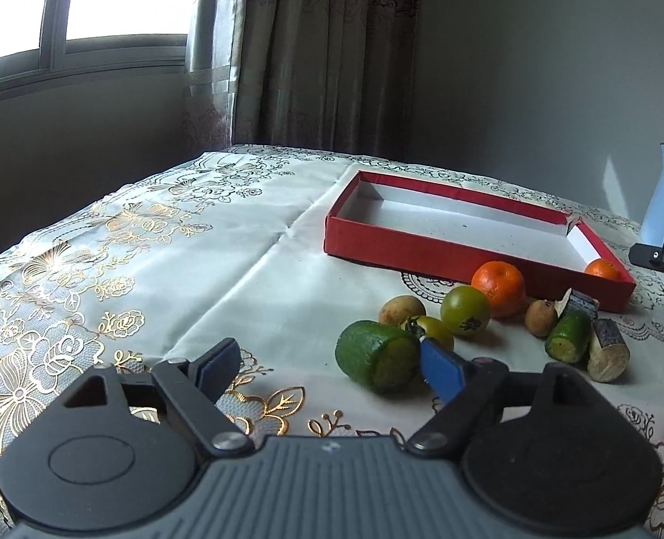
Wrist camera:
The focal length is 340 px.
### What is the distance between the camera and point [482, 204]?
0.41 m

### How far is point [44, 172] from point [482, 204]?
0.88 m

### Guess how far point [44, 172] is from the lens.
0.55 m

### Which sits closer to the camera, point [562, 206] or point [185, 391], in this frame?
point [185, 391]

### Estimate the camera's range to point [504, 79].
0.99 m

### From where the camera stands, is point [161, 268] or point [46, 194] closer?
point [161, 268]

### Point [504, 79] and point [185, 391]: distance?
1.35 m

